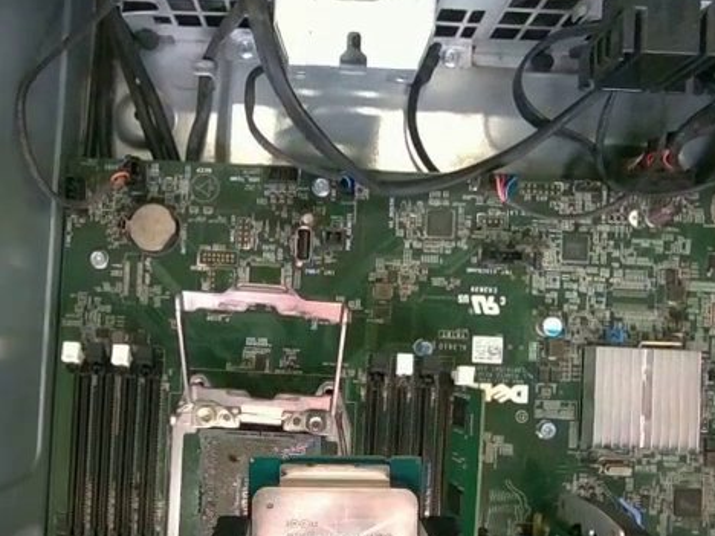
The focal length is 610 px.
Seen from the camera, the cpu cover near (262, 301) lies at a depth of 24.1 cm.
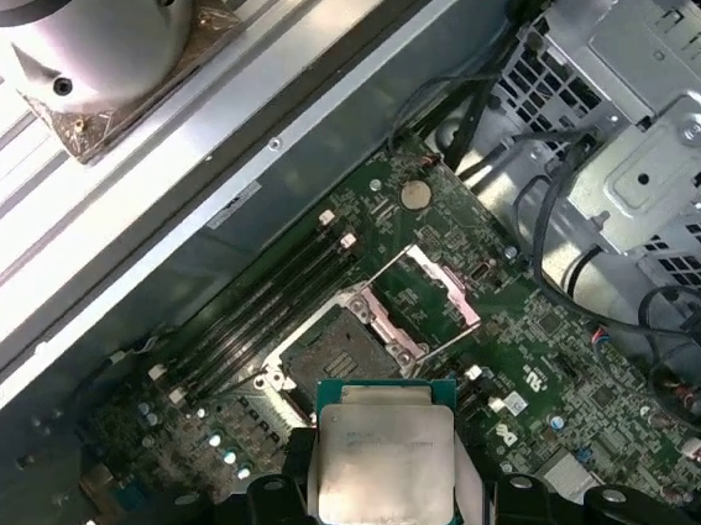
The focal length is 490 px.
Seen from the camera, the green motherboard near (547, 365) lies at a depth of 32.0 cm.
